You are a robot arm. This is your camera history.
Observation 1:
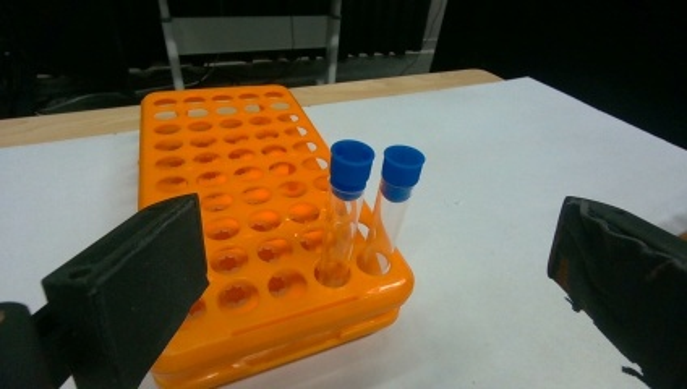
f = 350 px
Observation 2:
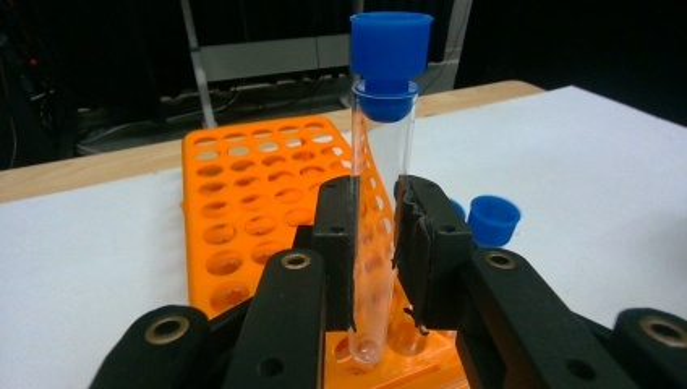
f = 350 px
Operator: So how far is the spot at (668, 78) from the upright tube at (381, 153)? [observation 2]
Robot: 108.7 centimetres
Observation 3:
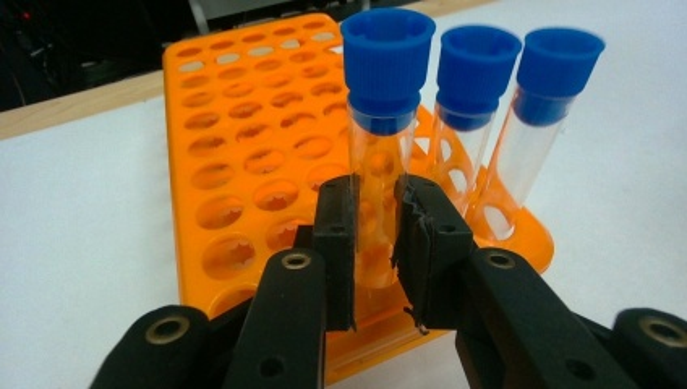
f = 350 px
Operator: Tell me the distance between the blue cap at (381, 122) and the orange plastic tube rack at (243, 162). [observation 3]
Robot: 10.9 centimetres
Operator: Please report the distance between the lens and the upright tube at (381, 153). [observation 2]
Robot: 7.0 centimetres
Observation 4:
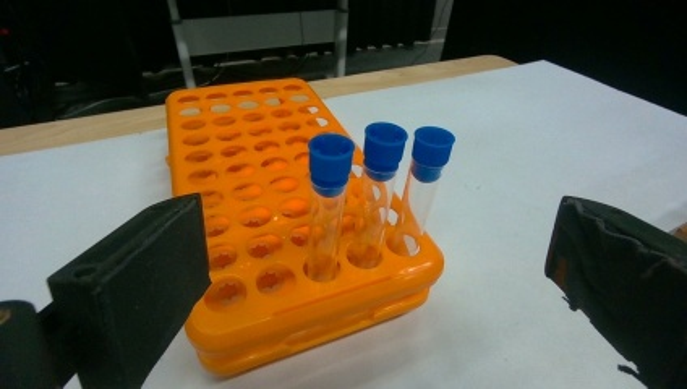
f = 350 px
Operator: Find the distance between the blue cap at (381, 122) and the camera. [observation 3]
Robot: 5.9 centimetres
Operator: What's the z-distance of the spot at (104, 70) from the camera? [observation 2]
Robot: 143.6 centimetres
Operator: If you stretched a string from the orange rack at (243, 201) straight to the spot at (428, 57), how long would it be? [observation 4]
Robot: 248.5 centimetres
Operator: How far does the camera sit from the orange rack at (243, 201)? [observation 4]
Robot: 20.1 centimetres
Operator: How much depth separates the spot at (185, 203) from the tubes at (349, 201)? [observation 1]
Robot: 5.9 centimetres
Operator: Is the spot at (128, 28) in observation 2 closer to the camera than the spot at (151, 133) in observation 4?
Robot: No
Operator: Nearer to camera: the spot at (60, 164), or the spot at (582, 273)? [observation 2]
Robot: The spot at (582, 273)
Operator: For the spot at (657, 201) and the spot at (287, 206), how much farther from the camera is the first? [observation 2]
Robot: 9.8 centimetres
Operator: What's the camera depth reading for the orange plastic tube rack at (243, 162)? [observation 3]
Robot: 15.6 centimetres
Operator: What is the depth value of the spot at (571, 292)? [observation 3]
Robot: 15.6 centimetres
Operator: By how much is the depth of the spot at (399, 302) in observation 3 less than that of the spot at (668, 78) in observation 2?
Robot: 72.1 centimetres
